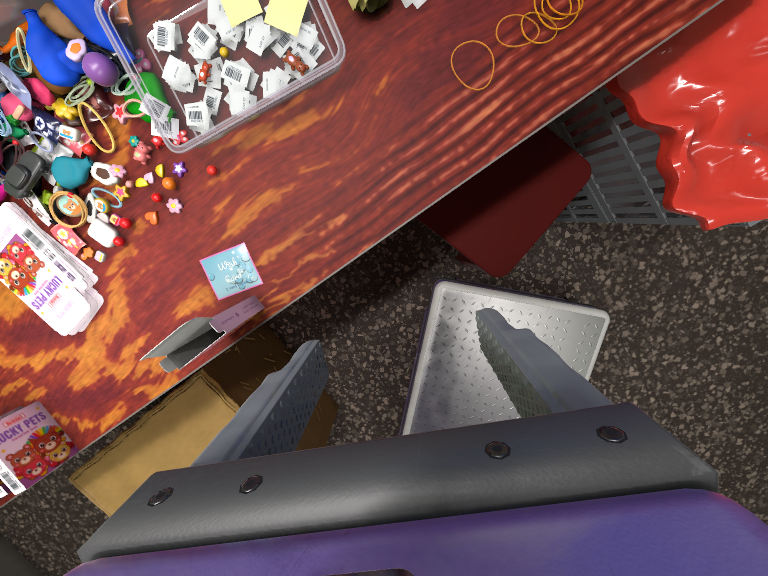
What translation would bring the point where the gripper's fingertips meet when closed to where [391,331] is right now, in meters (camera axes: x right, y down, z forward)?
(0.018, 0.127, 0.983)

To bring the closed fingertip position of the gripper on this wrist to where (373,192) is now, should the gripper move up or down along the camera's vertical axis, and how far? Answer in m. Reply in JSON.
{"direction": "up", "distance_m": 0.137}

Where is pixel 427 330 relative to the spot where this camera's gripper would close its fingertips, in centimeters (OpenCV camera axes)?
(12.2, 9.6, 78.1)

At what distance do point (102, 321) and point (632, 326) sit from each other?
1.42m

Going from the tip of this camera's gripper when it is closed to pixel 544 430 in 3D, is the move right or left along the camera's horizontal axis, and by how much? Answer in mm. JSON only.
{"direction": "right", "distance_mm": 23}

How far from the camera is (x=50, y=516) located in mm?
1446

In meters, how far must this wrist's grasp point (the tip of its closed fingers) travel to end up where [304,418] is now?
0.07

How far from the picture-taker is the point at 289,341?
47.11 inches

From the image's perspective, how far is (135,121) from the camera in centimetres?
34.9

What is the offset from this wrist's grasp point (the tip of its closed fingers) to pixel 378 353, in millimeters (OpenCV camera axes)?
(-29, 211, 1005)

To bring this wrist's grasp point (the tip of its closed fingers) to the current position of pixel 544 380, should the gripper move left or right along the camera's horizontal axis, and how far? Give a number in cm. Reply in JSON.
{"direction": "right", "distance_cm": 4.0}

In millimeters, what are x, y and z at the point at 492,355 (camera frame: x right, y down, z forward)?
(51, 32, 150)

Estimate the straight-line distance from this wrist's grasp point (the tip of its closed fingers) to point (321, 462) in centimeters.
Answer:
11.7

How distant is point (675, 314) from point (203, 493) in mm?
1464

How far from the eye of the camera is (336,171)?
0.35 m

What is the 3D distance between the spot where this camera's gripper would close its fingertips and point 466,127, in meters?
0.26

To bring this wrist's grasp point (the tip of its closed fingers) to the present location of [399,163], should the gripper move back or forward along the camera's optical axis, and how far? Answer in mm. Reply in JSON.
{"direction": "forward", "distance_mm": 160}

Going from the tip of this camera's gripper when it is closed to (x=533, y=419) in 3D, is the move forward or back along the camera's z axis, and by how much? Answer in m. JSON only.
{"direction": "back", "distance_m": 0.116}

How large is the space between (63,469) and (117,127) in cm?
179.0

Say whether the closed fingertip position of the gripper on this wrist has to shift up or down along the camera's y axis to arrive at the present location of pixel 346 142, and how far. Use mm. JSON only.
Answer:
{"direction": "up", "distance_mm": 188}
